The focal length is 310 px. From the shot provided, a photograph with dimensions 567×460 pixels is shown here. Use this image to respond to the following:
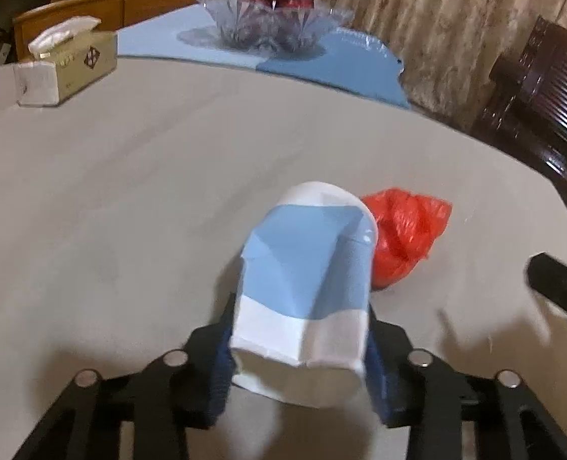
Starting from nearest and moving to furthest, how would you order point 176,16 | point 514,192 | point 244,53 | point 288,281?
point 288,281, point 514,192, point 244,53, point 176,16

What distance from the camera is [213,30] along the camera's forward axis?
0.498 metres

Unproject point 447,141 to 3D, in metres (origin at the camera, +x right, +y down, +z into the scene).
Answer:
(0.195, -0.107, 0.324)

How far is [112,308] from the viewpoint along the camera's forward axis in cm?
13.2

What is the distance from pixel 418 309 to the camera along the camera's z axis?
0.530 ft

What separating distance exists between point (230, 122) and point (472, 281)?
0.768ft

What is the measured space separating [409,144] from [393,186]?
0.298ft

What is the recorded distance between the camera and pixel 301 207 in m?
0.119

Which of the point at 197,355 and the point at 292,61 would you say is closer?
the point at 197,355

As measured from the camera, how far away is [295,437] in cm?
10.8

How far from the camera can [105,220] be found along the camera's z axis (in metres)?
0.166

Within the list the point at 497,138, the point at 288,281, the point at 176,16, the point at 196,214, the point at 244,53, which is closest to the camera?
the point at 288,281

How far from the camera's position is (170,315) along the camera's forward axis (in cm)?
13.7

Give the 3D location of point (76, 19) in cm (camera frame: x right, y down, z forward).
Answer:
(-25.4, -25.1, 24.4)

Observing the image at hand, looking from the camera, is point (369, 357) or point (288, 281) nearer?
point (369, 357)

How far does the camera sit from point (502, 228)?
231 millimetres

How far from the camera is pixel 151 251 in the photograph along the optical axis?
0.159 metres

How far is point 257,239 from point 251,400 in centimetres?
6.9

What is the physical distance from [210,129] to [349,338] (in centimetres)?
21.6

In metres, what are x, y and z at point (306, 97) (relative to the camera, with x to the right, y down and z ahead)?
(0.024, -0.147, 0.323)

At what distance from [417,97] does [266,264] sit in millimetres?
2180

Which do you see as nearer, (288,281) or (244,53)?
(288,281)

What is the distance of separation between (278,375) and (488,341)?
13.9 cm
